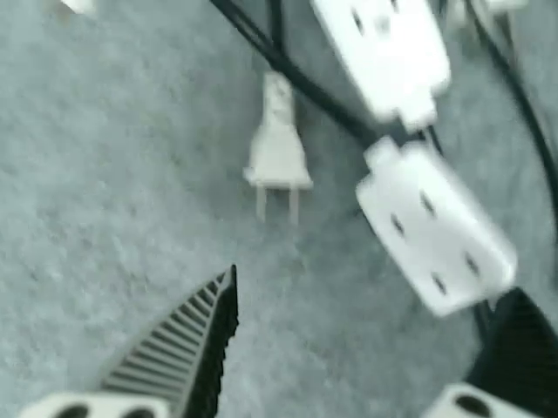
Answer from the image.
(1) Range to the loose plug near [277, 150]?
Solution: Approx. 14.8 cm.
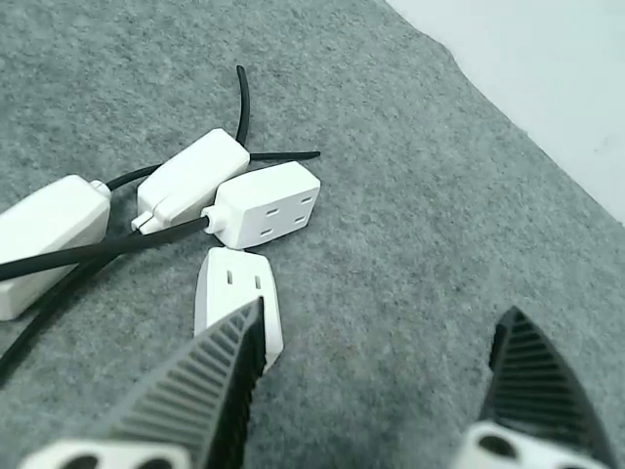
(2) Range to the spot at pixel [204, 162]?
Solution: Approx. 18.2 cm.
